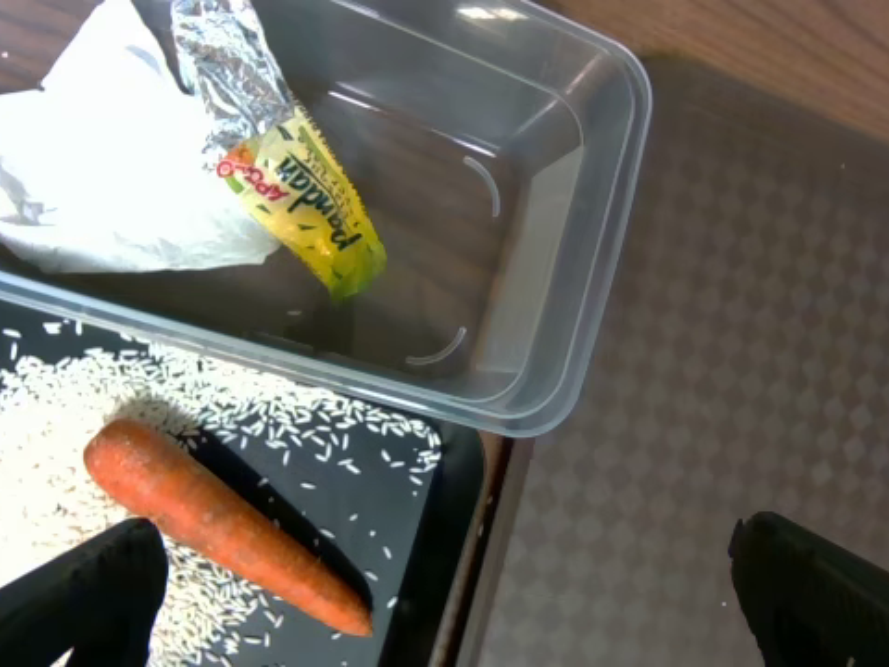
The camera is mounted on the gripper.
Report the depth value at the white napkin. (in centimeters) 23.2 cm
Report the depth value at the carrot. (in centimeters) 22.1 cm
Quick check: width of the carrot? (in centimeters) 2.3 cm
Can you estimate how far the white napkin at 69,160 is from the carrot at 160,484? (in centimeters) 13.0 cm
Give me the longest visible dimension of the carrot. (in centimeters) 13.5 cm
